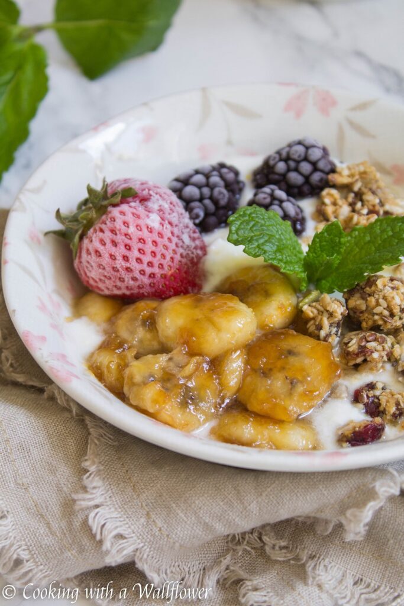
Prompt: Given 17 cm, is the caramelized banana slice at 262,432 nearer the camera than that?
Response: No.

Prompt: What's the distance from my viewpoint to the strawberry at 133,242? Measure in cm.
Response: 29.8 cm.

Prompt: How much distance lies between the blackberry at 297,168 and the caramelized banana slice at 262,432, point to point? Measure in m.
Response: 0.106 m.

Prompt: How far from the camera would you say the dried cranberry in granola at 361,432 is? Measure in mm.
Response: 266 mm.

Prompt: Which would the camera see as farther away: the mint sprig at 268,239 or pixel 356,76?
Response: Pixel 356,76.

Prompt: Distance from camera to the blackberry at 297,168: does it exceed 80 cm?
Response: No.

